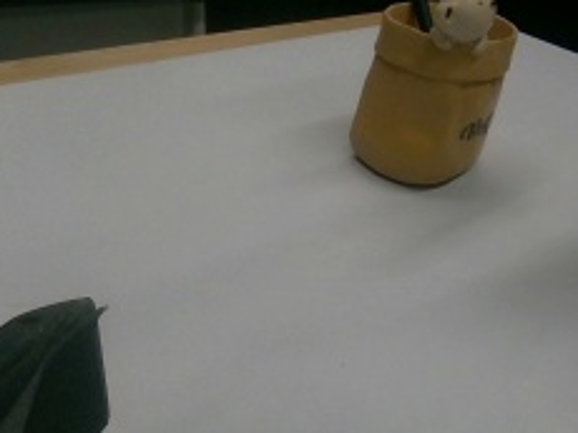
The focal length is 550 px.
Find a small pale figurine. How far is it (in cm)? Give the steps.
Location: (456, 13)
Edge pixels: (433, 14), (490, 23)
Size in the image = sqrt((490 - 433)**2 + (23 - 14)**2) = 58 px
True size ~ 2.7 cm
Distance = focal length * true size / size in the image = 550 * 2.7 / 58 = 25.6 cm
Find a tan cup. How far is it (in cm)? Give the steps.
Location: (433, 86)
Edge pixels: (368, 77), (494, 112)
Size in the image = sqrt((494 - 368)**2 + (112 - 77)**2) = 131 px
True size ~ 7.1 cm
Distance = focal length * true size / size in the image = 550 * 7.1 / 131 = 29.8 cm
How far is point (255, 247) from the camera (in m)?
0.252
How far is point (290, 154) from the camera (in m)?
0.324
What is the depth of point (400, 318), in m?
0.227
